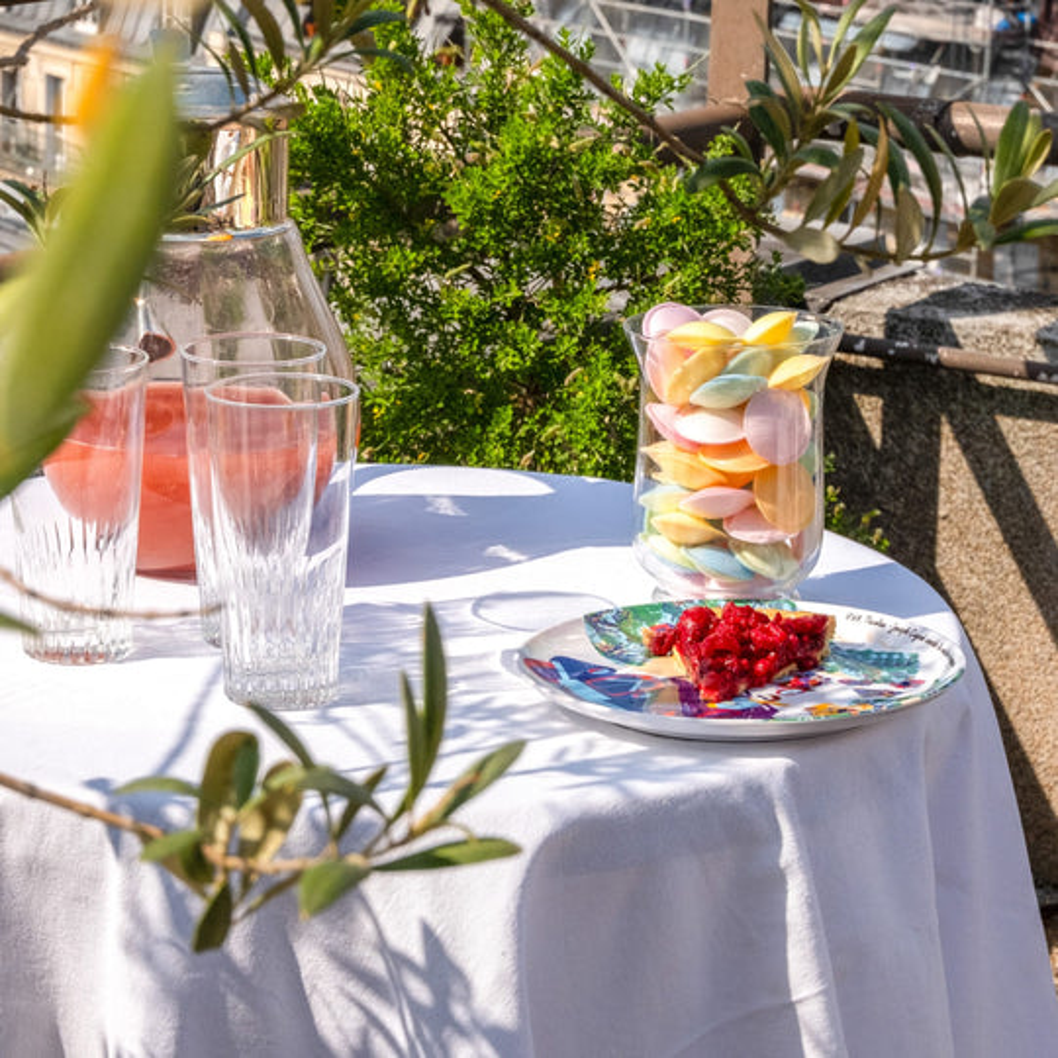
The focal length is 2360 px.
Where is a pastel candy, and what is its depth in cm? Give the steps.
Position in the image: (682, 467)
Endpoints: (643, 449), (729, 482)
Span in the image = sqrt((729 - 643)^2 + (482 - 449)^2) = 92 px
True span ≈ 4.6 cm
Distance = focal length * true span / span in the image = 2360 * 4.6 / 92 = 118.0 cm
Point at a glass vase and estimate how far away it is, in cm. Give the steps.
Position in the image: (731, 449)
Endpoints: (727, 598), (735, 308)
Span in the image = sqrt((735 - 727)^2 + (598 - 308)^2) = 290 px
True span ≈ 14.4 cm
Distance = focal length * true span / span in the image = 2360 * 14.4 / 290 = 117.2 cm
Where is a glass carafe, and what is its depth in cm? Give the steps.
Position in the image: (218, 296)
Endpoints: (159, 575), (257, 116)
Span in the image = sqrt((257 - 159)^2 + (575 - 116)^2) = 469 px
True span ≈ 24.3 cm
Distance = focal length * true span / span in the image = 2360 * 24.3 / 469 = 122.3 cm
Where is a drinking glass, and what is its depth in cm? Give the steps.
Position in the image: (281, 529)
Endpoints: (281, 373), (281, 706)
Span in the image = 706 - 373 = 333 px
True span ≈ 14.5 cm
Distance = focal length * true span / span in the image = 2360 * 14.5 / 333 = 102.8 cm
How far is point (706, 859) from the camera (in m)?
0.990
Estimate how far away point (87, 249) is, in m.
0.479
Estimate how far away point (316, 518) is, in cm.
103.6
